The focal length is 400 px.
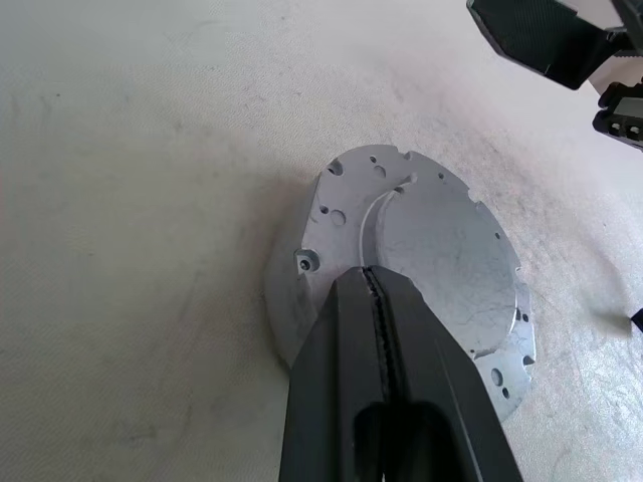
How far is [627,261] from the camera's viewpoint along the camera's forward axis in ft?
0.963

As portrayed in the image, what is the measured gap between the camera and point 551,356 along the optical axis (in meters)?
0.194

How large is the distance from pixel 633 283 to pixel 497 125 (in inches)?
5.95

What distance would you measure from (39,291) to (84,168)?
39mm

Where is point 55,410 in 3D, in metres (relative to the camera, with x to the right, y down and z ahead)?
(-0.060, 0.037, 0.087)

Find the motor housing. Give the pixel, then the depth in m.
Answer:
[285,317], 0.103 m

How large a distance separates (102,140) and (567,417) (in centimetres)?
22.0

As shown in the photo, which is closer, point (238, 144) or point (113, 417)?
point (113, 417)

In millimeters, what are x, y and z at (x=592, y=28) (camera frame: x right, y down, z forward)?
(111, -89, 159)

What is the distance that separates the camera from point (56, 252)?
10.0 centimetres

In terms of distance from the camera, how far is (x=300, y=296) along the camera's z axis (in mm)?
97

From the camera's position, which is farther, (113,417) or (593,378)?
(593,378)

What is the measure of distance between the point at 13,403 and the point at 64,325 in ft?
0.060

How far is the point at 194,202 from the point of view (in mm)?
129

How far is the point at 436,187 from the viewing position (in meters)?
0.139

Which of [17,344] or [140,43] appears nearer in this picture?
[17,344]

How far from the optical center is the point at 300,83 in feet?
0.603

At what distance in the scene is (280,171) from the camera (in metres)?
0.156

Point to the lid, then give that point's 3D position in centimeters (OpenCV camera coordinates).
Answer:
(432, 252), at (3.4, 0.3, 12.2)
